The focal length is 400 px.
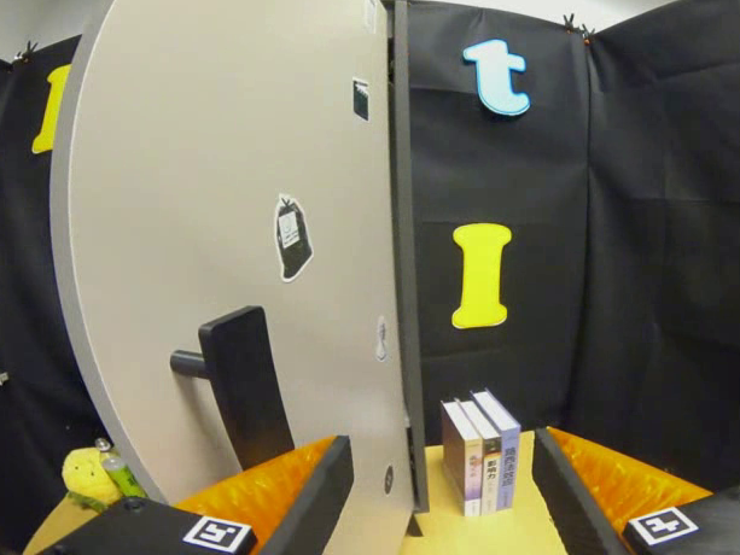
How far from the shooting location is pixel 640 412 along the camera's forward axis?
716 mm

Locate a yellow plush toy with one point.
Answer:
(88,475)

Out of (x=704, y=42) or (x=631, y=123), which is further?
(x=631, y=123)

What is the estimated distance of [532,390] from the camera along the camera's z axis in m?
0.905

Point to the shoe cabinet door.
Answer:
(226, 220)

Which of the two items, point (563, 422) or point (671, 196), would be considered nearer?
point (671, 196)

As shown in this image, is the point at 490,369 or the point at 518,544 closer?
the point at 518,544

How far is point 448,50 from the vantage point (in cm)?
75.6

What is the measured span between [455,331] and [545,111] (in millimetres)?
636

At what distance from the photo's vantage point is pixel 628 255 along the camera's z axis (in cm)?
75.7

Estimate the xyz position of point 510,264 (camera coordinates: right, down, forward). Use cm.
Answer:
(31.3, -3.3, 85.1)

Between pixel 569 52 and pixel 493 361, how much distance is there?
3.073 feet

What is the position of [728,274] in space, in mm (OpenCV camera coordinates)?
(671, -3, 523)

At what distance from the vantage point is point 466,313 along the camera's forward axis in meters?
0.865

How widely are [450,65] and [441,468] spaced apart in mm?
1016

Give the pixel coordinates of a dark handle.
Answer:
[244, 383]

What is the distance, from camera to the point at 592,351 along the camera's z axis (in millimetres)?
849

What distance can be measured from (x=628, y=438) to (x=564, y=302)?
0.438 meters

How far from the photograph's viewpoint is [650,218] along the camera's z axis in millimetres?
692

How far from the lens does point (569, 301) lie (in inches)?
34.14
